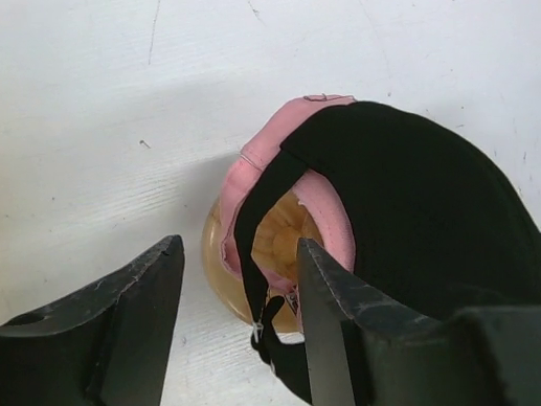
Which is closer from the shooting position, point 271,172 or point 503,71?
point 271,172

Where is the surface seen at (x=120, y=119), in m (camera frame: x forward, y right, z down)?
(0.359, -0.133, -0.074)

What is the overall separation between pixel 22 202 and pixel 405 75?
0.402 metres

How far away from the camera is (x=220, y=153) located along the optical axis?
38.5 cm

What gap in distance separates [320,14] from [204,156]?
0.199 meters

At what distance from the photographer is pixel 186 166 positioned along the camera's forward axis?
0.374 m

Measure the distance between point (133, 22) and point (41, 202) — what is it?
0.595 feet

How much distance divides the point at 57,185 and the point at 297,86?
0.802 feet

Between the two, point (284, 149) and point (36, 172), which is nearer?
point (284, 149)

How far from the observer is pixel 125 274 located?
0.104m

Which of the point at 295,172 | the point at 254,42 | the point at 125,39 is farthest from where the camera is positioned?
the point at 254,42

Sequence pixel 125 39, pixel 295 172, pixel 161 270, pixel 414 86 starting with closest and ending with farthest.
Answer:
pixel 161 270 < pixel 295 172 < pixel 125 39 < pixel 414 86

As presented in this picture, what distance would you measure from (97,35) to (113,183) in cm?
13.5

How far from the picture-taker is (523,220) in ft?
0.625

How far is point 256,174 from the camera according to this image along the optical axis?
0.198 m

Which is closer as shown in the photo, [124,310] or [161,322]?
[124,310]

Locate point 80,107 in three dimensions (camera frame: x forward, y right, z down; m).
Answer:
(0.349, -0.166, -0.083)

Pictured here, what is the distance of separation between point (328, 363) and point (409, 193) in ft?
0.362

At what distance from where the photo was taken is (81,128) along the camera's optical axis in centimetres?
34.8

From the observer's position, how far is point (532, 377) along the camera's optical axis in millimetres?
32

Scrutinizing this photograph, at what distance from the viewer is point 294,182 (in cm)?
18.7

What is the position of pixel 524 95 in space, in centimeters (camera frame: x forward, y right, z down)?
(51.0, 31.1, -13.1)

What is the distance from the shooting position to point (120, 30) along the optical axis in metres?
0.365
